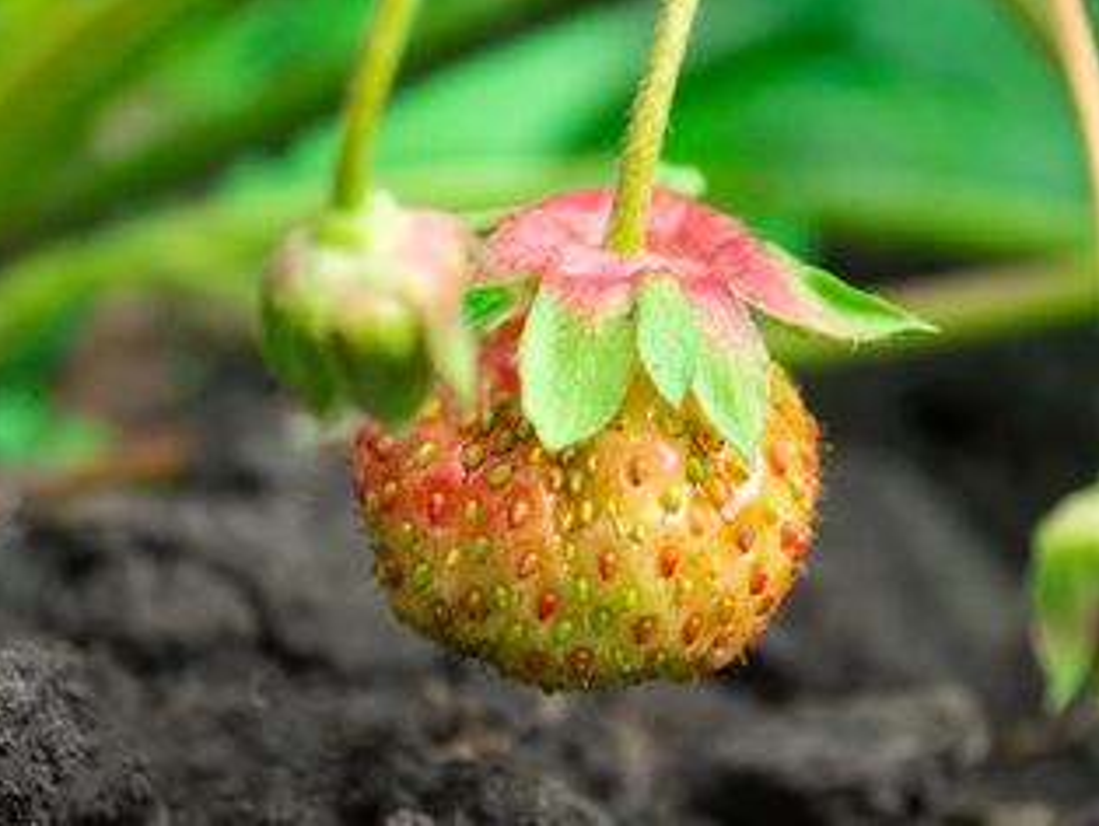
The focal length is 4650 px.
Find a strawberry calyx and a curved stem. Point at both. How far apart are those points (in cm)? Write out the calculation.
Strawberry calyx: at (656, 313), depth ≈ 25.4 cm
Curved stem: at (1069, 43), depth ≈ 25.2 cm
Difference across the image ≈ 2.7 cm
Depth difference = 25.4 − 25.2 = 0.2 cm
Distance = √(difference across the image² + depth difference²) = √(2.7² + 0.2²) = 2.7 cm
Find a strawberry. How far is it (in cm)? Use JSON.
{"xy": [614, 449], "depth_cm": 25.7}
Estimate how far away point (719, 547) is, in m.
0.26
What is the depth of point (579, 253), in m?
0.26
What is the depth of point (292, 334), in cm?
23.3
